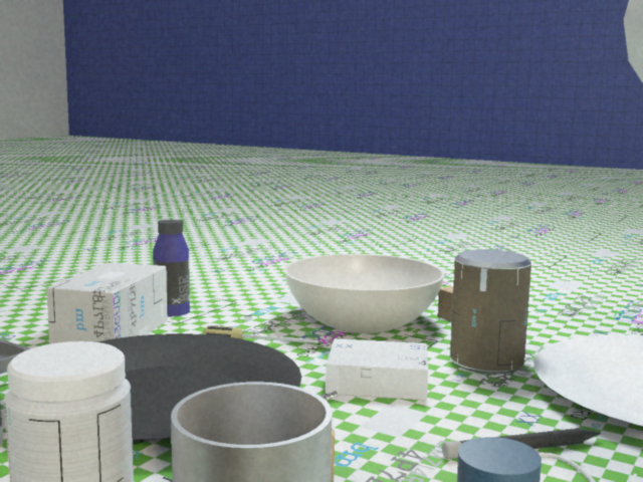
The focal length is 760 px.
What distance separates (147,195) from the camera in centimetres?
197.8

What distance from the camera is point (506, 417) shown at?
0.638 meters

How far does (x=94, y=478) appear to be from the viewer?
1.372ft

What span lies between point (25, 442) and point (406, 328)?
533mm

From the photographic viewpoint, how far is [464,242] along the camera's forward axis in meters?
1.404

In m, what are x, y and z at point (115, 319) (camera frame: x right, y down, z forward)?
(-0.207, 0.079, 0.766)

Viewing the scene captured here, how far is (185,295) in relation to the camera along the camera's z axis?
91.3cm

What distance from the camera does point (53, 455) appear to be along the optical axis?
408 mm

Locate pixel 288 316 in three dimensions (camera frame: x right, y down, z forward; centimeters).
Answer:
(-3.9, 9.1, 91.6)

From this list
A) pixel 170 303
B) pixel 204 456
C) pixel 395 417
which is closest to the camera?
pixel 204 456

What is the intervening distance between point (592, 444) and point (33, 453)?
0.409 meters

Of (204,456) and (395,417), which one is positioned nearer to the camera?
(204,456)

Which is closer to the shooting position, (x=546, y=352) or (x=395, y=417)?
(x=395, y=417)

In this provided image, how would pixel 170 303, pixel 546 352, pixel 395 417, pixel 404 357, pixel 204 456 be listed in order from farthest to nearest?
1. pixel 170 303
2. pixel 546 352
3. pixel 404 357
4. pixel 395 417
5. pixel 204 456

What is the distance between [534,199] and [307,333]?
132.5cm

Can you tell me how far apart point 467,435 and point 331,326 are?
287 millimetres

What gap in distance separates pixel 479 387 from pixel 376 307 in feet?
0.487

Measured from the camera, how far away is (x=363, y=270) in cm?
97.1

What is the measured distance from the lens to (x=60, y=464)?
409mm

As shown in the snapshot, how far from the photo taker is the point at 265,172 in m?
2.614

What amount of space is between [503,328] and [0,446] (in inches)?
17.57

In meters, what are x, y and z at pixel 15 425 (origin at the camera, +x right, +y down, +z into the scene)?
(-0.165, 0.099, 0.411)

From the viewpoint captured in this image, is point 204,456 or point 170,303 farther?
point 170,303
